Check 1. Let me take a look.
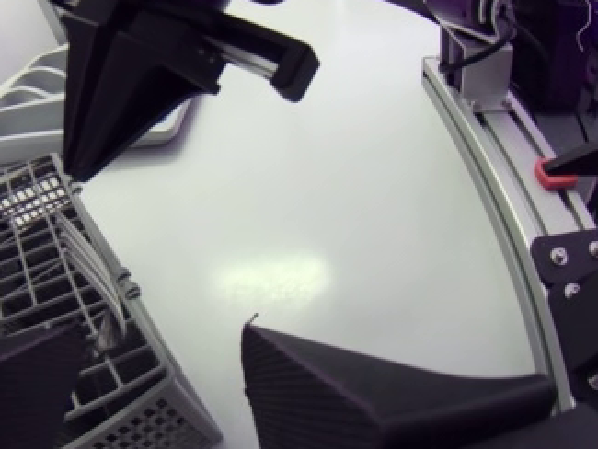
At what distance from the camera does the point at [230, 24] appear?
Somewhere near 6.1 inches.
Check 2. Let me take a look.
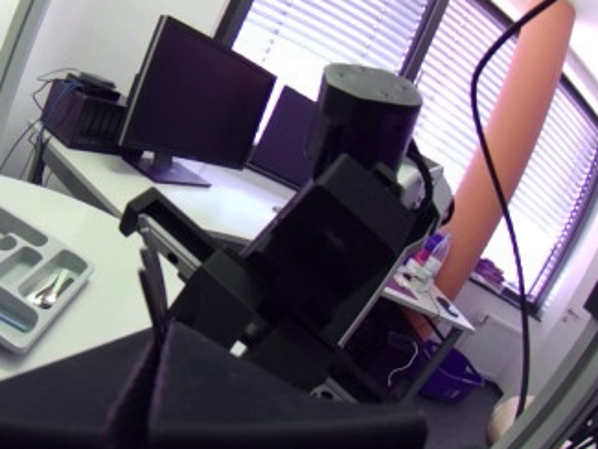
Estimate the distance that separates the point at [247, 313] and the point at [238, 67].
roughly 59.2 inches
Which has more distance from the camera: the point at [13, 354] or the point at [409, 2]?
The point at [409, 2], I'd say.
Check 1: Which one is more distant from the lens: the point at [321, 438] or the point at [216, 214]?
The point at [216, 214], by depth.
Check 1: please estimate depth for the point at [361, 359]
3.0 inches, roughly.
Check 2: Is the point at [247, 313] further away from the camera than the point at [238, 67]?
No.
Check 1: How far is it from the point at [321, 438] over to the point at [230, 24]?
It's about 6.0 inches.
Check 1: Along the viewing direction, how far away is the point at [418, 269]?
That's 12.6 inches.
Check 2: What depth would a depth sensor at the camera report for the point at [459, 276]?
93.5 inches.
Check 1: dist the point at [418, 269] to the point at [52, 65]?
~27.8 inches
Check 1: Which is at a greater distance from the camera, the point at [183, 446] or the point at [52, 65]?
The more distant is the point at [52, 65].
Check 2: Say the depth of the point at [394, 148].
Roughly 8.2 inches from the viewpoint.
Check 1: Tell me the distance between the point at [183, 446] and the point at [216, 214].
Straight line: 8.6 inches.
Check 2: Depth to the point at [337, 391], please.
Somewhere near 7.5 inches.
